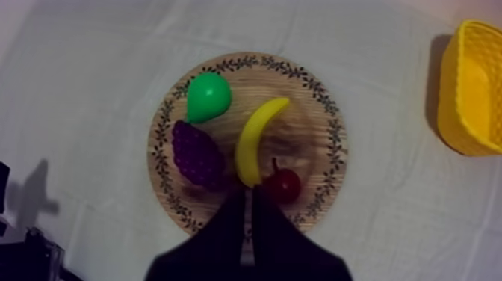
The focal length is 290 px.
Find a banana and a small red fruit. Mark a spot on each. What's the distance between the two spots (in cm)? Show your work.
Banana: pixel (255, 138), depth ≈ 40.6 cm
Small red fruit: pixel (285, 186), depth ≈ 38.7 cm
Offset in the image plane ≈ 7.6 cm
Depth offset = 40.6 − 38.7 = 1.9 cm
Distance = √(offset in the image plane² + depth offset²) = √(7.6² + 1.9²) = 7.8 cm
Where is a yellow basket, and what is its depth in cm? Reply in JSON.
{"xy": [470, 90], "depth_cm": 43.6}
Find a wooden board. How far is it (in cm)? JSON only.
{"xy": [326, 127], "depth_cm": 42.8}
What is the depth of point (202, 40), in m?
0.476
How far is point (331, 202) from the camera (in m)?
0.406
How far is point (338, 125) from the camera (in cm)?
42.6
